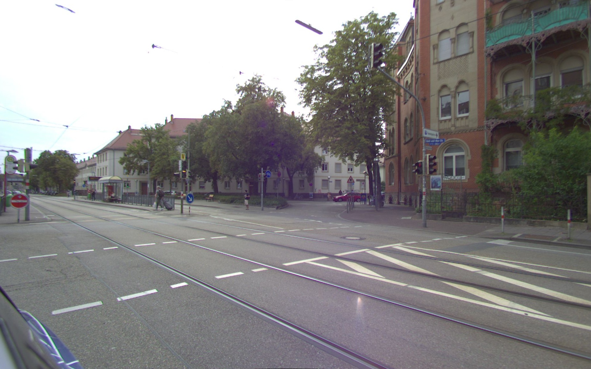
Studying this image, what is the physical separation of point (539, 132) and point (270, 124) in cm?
2000

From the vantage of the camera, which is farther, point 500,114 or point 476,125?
point 476,125

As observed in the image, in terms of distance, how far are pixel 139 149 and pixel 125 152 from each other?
989 cm

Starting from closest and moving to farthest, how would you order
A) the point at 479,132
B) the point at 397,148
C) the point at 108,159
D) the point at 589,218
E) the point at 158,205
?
the point at 589,218 → the point at 479,132 → the point at 158,205 → the point at 397,148 → the point at 108,159

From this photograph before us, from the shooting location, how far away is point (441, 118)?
21.0 metres

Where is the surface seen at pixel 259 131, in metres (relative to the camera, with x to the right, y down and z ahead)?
(-2.94, -4.64, 28.16)

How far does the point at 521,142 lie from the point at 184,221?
1942 centimetres

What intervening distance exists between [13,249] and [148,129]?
61353 mm

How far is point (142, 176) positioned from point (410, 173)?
58856mm

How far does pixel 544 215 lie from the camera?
12375mm

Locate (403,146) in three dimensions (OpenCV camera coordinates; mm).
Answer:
(11331, -3636, 31017)

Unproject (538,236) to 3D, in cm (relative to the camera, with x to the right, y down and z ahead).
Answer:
(828, 171, 1027)

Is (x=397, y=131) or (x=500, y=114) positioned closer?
(x=500, y=114)

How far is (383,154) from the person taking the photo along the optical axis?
84.3 feet

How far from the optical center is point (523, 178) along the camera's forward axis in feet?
50.7

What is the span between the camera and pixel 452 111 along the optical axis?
20.2m

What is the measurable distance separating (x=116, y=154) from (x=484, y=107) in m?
68.7

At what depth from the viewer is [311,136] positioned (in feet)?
83.5

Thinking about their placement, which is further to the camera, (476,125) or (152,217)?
(476,125)

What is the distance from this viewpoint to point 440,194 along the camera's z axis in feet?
59.9

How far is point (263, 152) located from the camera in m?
29.2

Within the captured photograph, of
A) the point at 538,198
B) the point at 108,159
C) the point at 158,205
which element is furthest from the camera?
the point at 108,159

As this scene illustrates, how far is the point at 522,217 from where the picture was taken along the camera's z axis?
1282 centimetres
